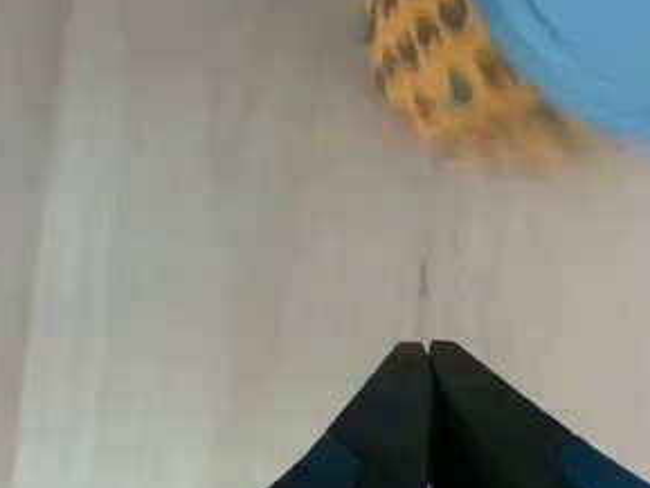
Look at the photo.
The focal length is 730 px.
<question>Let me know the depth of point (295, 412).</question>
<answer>0.140 meters</answer>
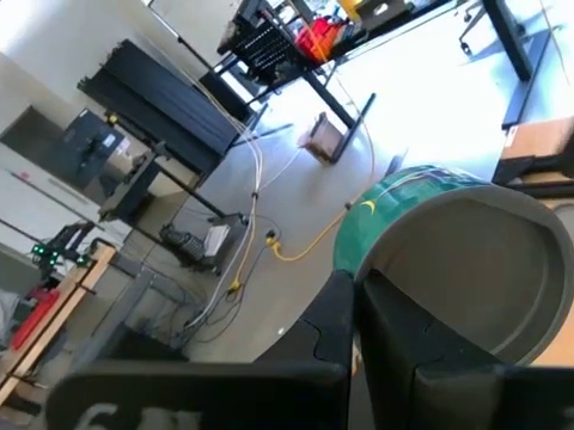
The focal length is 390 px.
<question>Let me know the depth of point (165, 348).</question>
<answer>2.668 meters</answer>
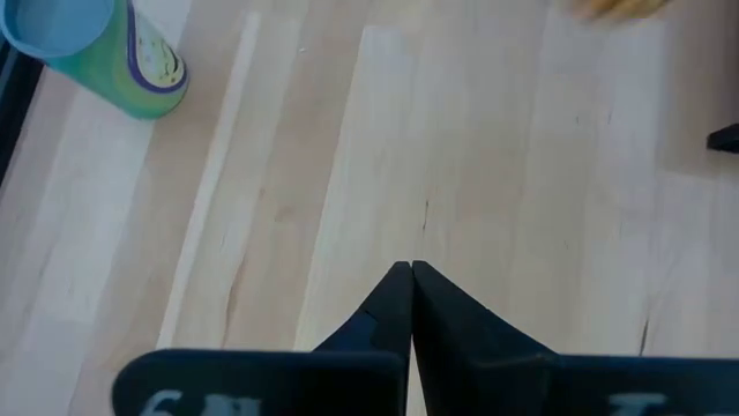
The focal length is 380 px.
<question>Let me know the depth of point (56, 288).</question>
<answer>0.266 meters</answer>
